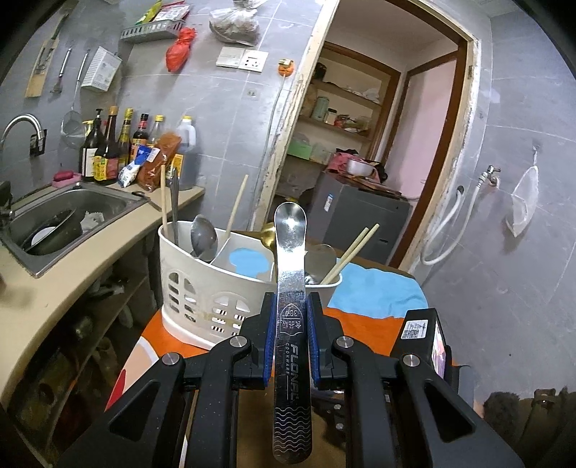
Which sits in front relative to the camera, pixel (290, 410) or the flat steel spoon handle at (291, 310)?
Pixel (290, 410).
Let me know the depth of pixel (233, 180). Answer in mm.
Approximately 759 millimeters.
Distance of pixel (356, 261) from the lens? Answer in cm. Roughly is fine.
Approximately 53 centimeters.
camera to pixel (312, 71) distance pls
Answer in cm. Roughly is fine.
Approximately 62 centimeters.
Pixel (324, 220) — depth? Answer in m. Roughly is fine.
Approximately 1.28 meters.
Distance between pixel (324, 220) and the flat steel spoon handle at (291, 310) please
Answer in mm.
Approximately 1194 millimeters.
